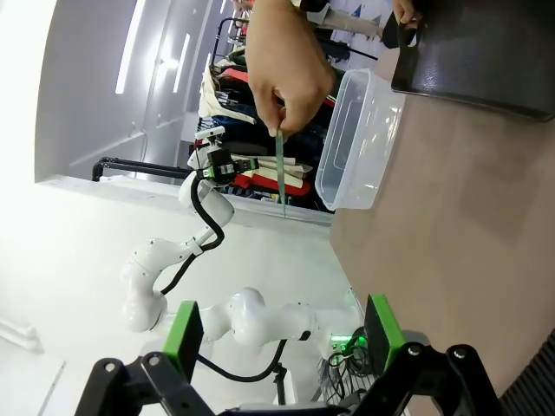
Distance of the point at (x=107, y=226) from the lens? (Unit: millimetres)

Approximately 1888 millimetres.

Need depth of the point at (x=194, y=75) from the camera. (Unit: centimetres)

Roughly 618.7 centimetres.

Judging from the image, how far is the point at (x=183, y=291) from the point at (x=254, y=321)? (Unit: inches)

They're about 56.4 inches apart.

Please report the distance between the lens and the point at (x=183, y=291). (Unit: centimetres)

The camera is 211.1 centimetres from the point at (x=183, y=291).

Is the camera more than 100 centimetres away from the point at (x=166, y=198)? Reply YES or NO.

YES

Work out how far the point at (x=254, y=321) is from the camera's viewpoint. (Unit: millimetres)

Roughly 835 millimetres.

